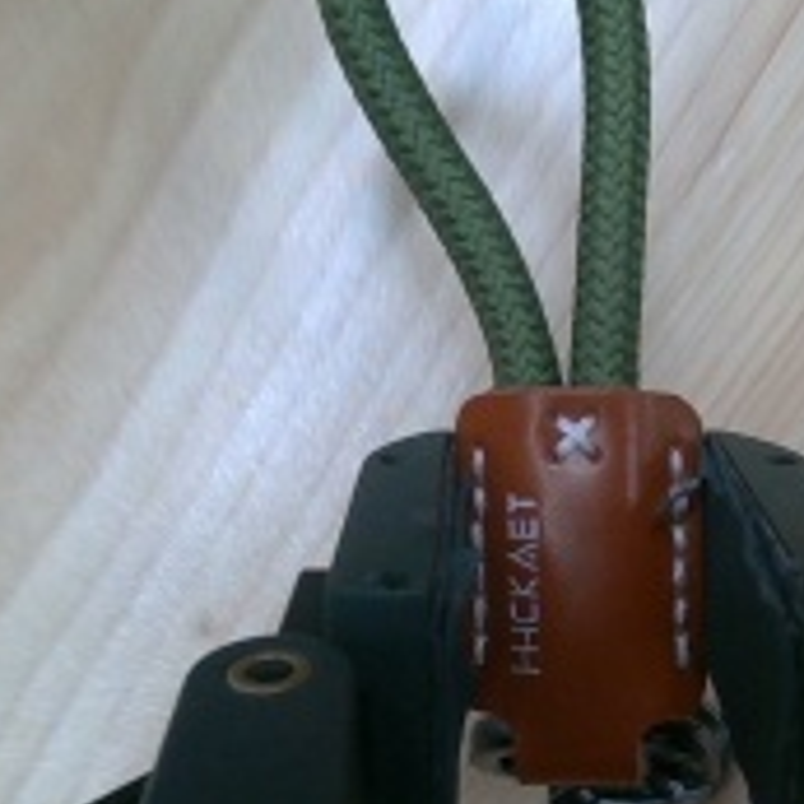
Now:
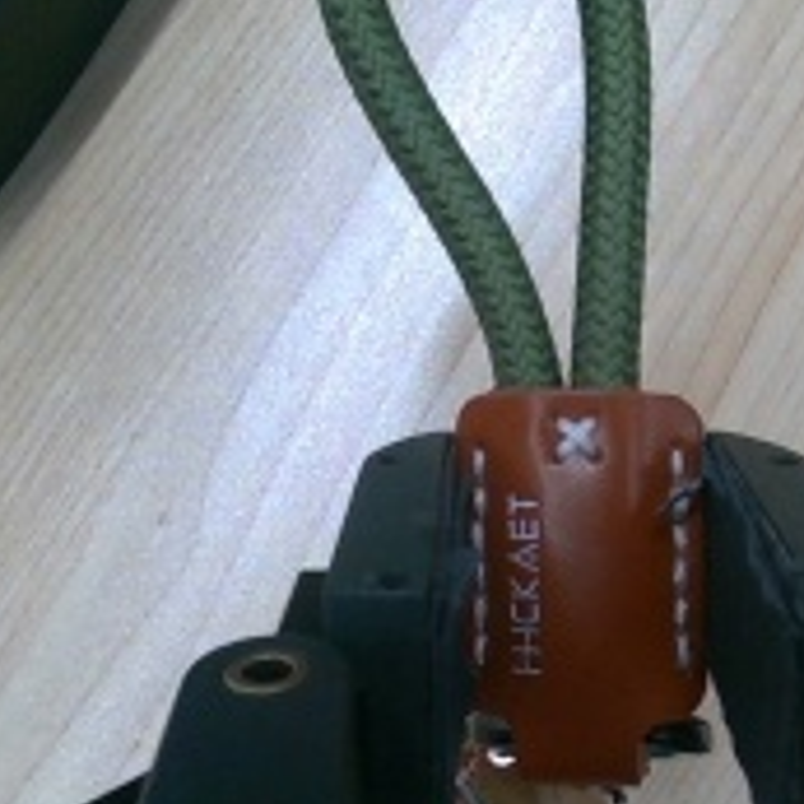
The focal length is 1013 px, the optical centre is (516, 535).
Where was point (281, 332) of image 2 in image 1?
out of view
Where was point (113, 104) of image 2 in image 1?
out of view
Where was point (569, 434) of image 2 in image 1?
moved
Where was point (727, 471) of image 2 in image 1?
on the gripper
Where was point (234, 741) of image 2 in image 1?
on the gripper
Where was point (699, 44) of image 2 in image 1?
out of view
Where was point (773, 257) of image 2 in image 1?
out of view
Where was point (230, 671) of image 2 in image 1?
on the gripper
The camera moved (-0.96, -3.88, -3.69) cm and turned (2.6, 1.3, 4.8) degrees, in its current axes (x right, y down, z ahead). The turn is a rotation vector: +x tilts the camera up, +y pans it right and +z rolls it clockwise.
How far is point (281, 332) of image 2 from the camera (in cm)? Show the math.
Same point in image 1: out of view, so can't triangulate
Depth ≈ 18.1 cm
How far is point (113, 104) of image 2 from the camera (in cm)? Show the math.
Same point in image 1: out of view, so can't triangulate
Depth ≈ 18.2 cm
